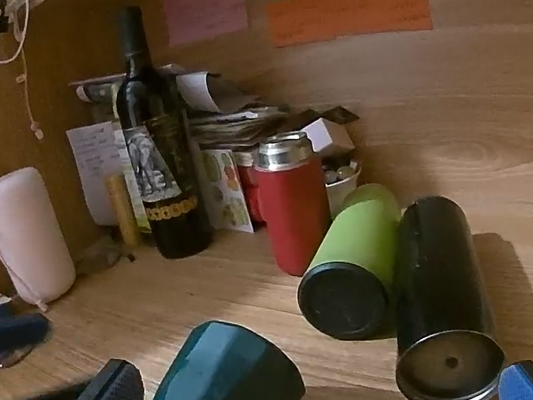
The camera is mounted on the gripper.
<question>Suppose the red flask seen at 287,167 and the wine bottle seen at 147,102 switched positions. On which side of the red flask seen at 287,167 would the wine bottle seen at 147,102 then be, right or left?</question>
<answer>right</answer>
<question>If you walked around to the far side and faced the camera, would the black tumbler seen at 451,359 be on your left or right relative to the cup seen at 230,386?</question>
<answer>left</answer>
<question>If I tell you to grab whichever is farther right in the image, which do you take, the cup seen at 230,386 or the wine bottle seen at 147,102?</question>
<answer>the cup</answer>
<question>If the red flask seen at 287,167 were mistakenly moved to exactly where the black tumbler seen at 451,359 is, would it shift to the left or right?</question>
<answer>right</answer>
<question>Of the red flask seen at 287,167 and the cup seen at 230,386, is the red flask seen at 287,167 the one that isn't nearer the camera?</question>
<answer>yes</answer>
